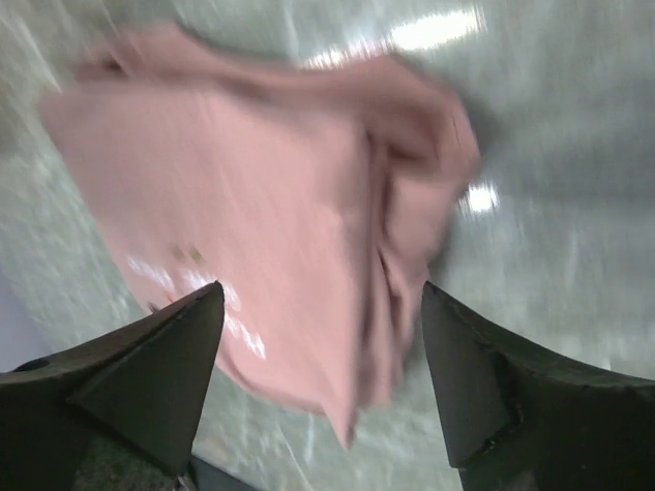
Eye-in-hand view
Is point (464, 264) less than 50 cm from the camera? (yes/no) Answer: Yes
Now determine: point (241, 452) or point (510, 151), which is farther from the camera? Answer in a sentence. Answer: That would be point (241, 452).
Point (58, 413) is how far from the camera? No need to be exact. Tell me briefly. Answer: Close to 6 cm.
